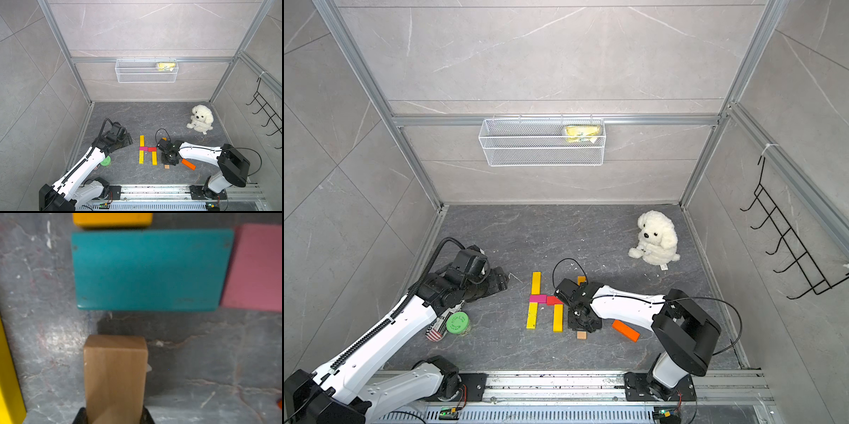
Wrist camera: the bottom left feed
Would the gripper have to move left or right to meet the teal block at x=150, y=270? right
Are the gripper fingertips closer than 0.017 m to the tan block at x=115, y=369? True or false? false
